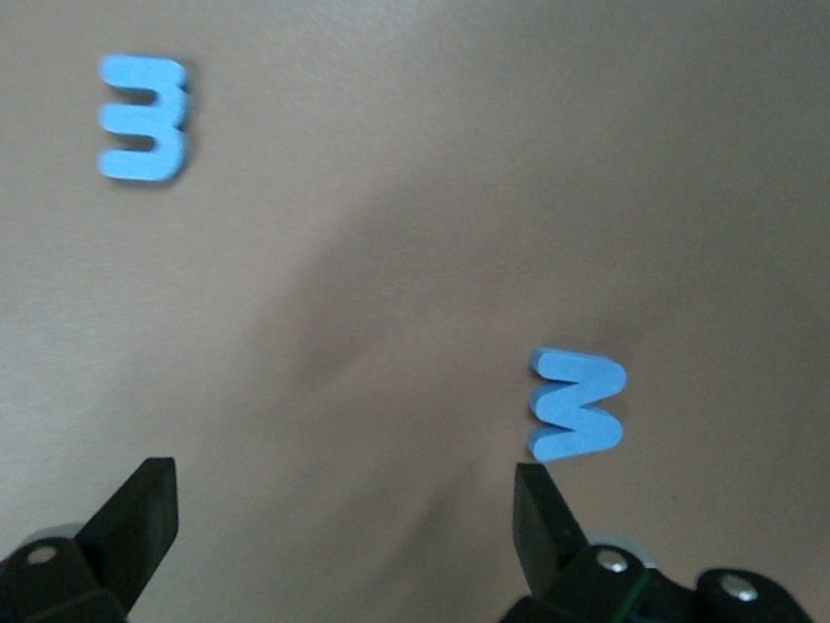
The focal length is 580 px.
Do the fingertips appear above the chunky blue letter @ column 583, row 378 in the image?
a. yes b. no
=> b.
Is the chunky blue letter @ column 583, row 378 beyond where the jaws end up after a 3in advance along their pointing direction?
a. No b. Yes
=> a.
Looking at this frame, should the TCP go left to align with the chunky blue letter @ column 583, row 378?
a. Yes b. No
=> b.
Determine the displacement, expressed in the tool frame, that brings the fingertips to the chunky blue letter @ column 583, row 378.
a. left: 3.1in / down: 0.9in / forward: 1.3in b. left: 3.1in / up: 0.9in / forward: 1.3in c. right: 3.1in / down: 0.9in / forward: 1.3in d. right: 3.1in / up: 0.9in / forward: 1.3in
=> d.
